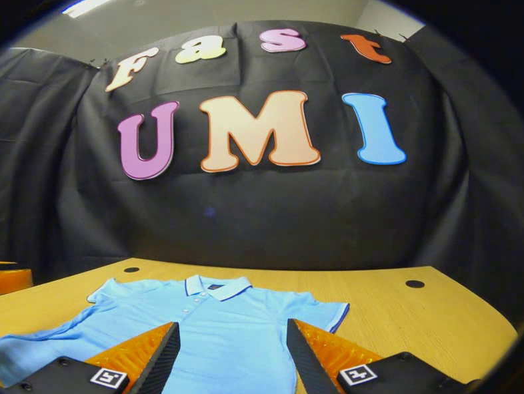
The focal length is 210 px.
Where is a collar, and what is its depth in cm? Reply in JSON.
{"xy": [197, 282], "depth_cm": 52.5}
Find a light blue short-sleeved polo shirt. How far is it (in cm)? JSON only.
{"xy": [235, 388], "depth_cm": 18.8}
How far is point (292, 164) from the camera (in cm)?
58.7
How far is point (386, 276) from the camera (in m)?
0.47
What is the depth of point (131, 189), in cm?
72.2
